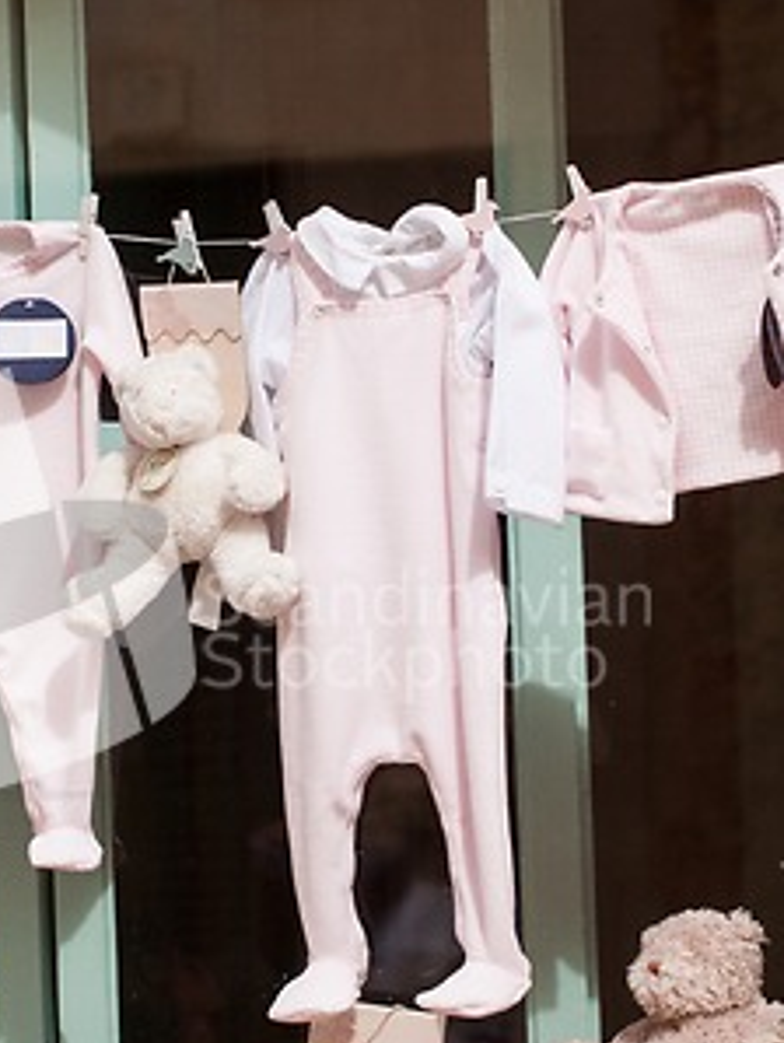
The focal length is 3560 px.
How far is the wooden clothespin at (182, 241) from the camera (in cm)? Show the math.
Edge pixels: (183, 209), (204, 282)
Real span ~ 10.6 cm
Apparent span = sqrt((204 - 183)**2 + (282 - 209)**2) = 76 px
Depth = focal length * real span / apparent span = 3560 * 10.6 / 76 = 496.5 cm
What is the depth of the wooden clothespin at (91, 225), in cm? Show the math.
Edge pixels: (89, 191), (85, 259)
Real span ~ 9.5 cm
Apparent span = sqrt((89 - 85)**2 + (259 - 191)**2) = 68 px
Depth = focal length * real span / apparent span = 3560 * 9.5 / 68 = 497.4 cm
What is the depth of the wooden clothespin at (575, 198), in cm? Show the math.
Edge pixels: (572, 164), (558, 226)
Real span ~ 8.5 cm
Apparent span = sqrt((572 - 558)**2 + (226 - 164)**2) = 64 px
Depth = focal length * real span / apparent span = 3560 * 8.5 / 64 = 472.8 cm
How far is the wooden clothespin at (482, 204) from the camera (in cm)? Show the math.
Edge pixels: (480, 177), (480, 238)
Real span ~ 8.3 cm
Apparent span = 238 - 177 = 61 px
Depth = focal length * real span / apparent span = 3560 * 8.3 / 61 = 484.4 cm
